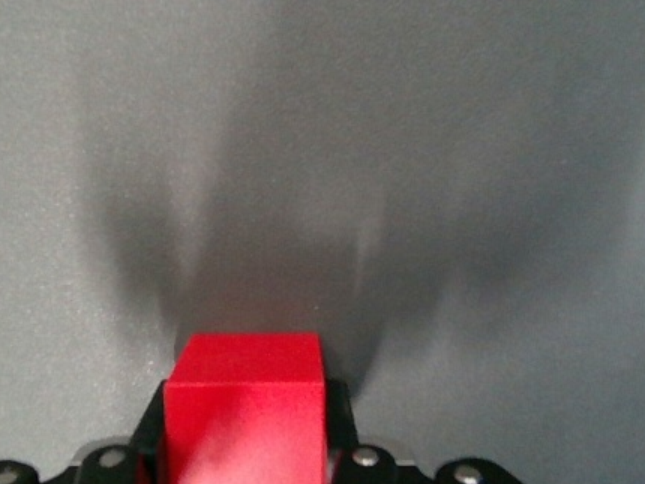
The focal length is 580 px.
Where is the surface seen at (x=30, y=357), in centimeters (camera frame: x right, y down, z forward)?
(-7.9, 3.1, 15.2)

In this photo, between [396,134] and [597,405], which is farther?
[597,405]

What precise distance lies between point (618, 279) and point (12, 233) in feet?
0.521

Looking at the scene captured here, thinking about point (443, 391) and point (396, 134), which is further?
point (443, 391)

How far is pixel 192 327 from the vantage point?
15.4cm

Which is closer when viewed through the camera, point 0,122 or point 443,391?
point 0,122

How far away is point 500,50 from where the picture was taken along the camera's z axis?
0.139 metres

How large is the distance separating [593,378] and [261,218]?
0.104 meters

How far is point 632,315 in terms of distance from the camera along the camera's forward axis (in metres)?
0.164

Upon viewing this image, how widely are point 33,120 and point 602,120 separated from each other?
139 millimetres

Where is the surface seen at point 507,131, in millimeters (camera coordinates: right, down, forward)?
(45, -28, 146)

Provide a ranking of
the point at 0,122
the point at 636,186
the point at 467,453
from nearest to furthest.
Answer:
the point at 0,122 < the point at 636,186 < the point at 467,453

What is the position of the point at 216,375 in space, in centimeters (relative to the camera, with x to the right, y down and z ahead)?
(-2.4, 3.0, 13.3)

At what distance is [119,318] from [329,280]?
0.185ft

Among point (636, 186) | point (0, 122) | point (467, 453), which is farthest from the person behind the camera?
point (467, 453)

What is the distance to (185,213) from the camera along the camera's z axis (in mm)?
144

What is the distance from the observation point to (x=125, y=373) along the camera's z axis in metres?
0.156

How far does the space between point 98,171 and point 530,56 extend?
108 millimetres

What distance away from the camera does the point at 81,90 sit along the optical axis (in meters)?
0.133

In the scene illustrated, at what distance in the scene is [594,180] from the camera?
0.498 ft

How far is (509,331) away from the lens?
16.3cm

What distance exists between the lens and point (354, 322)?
15.8 cm

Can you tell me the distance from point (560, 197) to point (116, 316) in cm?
11.9
